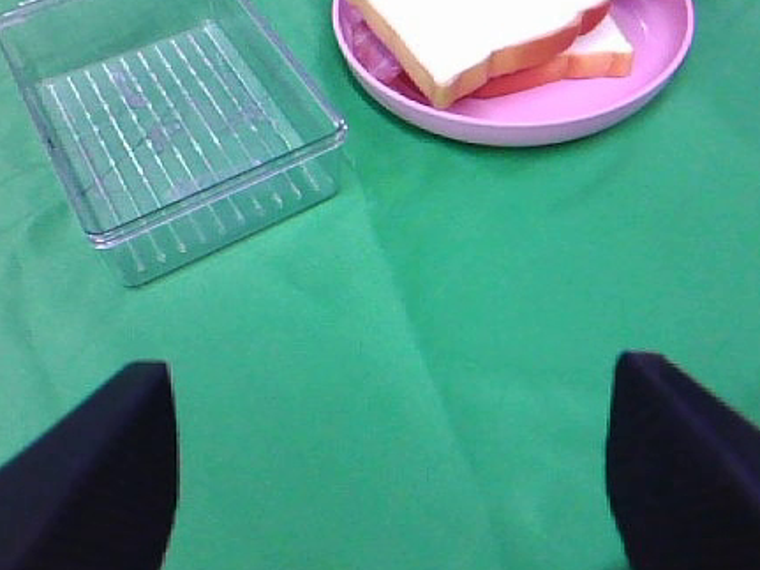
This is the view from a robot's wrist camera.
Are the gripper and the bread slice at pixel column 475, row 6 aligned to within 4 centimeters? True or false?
false
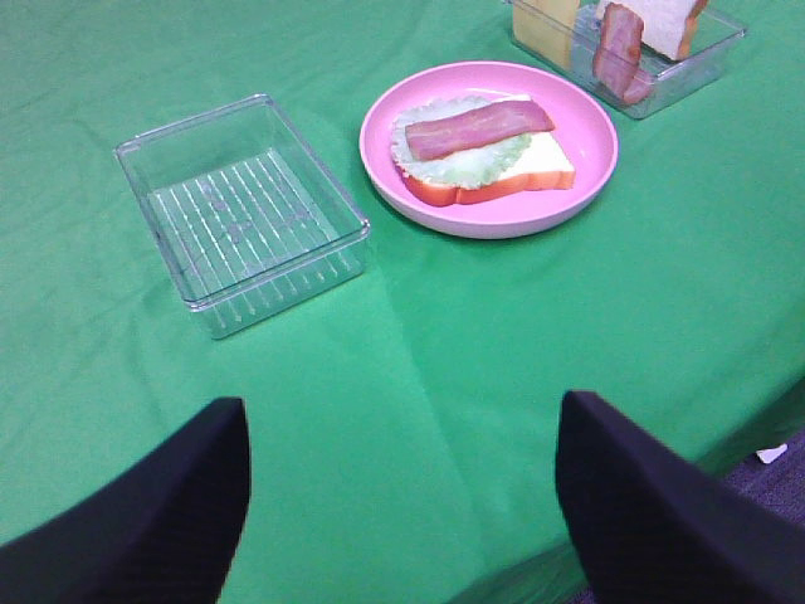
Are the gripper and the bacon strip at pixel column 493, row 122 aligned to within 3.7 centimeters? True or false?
false
